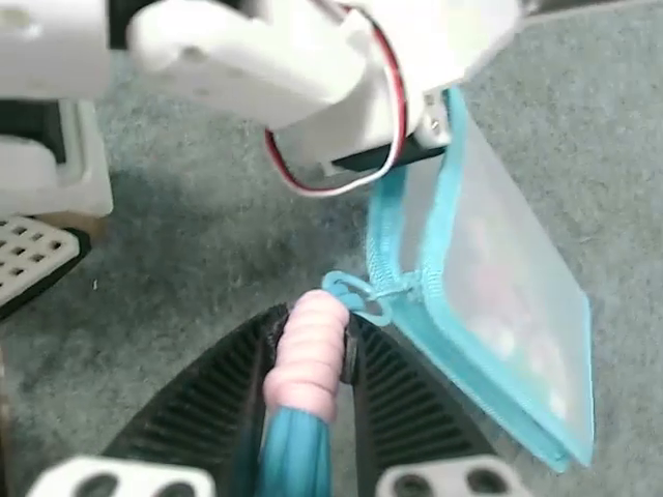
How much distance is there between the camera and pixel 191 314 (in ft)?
0.868

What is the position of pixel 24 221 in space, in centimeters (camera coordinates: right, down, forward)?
(-16.3, -1.4, 24.0)

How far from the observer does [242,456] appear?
0.278 feet

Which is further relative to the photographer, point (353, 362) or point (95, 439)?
point (95, 439)

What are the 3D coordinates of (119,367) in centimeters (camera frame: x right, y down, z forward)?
(-11.8, 6.3, 24.9)

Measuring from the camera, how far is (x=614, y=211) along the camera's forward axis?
1.272 feet

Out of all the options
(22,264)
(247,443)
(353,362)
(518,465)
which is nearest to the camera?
(247,443)

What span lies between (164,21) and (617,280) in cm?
38.8

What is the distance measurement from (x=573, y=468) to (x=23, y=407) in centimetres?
34.8

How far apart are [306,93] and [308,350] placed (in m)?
0.070

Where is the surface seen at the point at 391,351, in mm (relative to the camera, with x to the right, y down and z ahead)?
(12, 25, 114)

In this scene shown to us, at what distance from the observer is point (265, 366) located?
112mm

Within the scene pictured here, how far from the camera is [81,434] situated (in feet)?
0.785

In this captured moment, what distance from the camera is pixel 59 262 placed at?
0.239 meters

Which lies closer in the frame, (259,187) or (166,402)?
(166,402)

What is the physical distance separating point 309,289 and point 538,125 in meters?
0.229

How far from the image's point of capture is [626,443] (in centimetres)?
35.3

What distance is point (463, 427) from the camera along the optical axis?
0.088 meters

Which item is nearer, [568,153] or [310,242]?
[310,242]

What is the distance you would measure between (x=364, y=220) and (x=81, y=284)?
16.8 cm

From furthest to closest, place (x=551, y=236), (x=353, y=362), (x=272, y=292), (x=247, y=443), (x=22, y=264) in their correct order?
1. (x=551, y=236)
2. (x=272, y=292)
3. (x=22, y=264)
4. (x=353, y=362)
5. (x=247, y=443)

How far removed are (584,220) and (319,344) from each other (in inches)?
12.95

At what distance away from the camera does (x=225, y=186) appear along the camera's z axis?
11.07 inches
